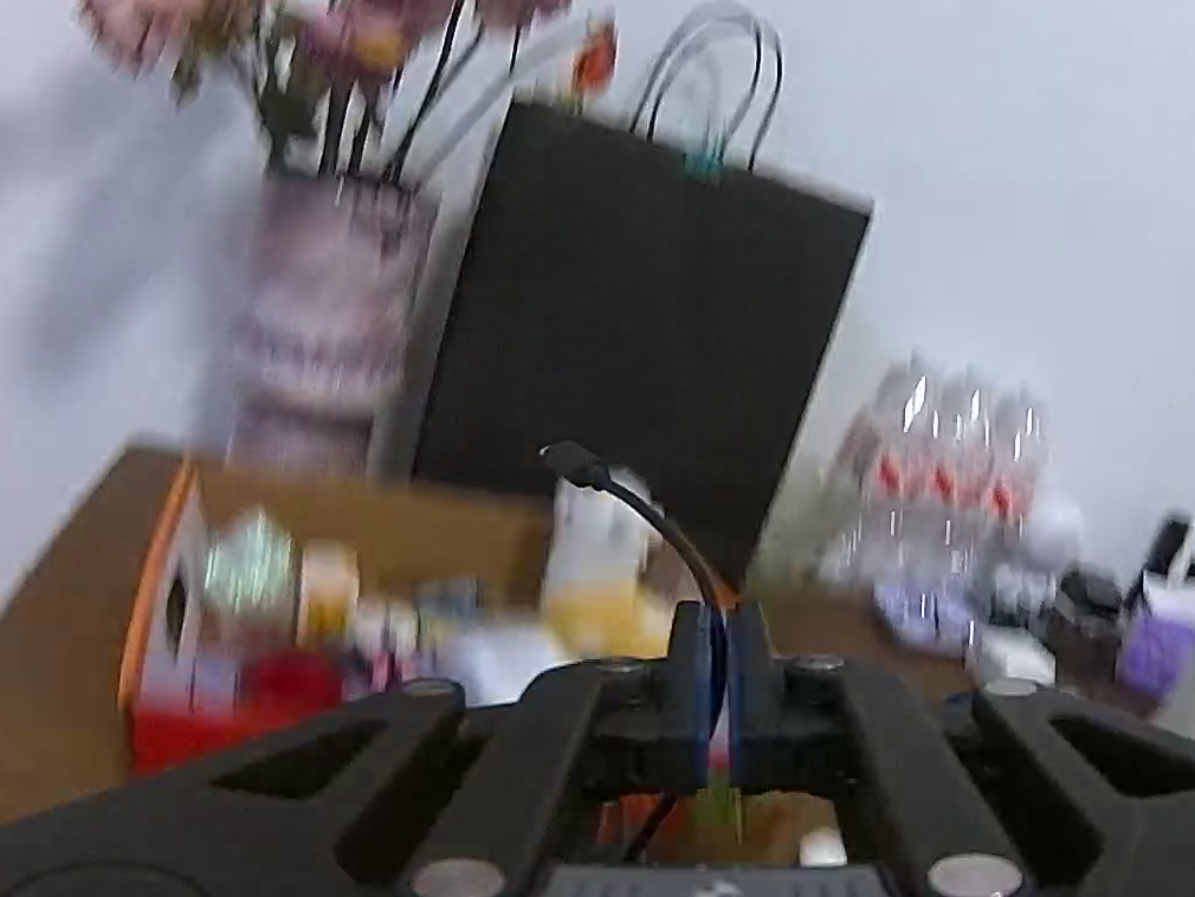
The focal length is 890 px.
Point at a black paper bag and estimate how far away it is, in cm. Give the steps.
Location: (645, 304)
Edge pixels: (457, 283), (809, 394)
Size in the image = √((809 − 457)² + (394 − 283)²) = 369 px
Real size ≈ 25.0 cm
Depth = focal length × real size / size in the image = 890 × 25.0 / 369 = 60.3 cm
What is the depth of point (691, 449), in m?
0.62
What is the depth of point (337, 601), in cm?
44.2
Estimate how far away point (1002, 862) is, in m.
0.06
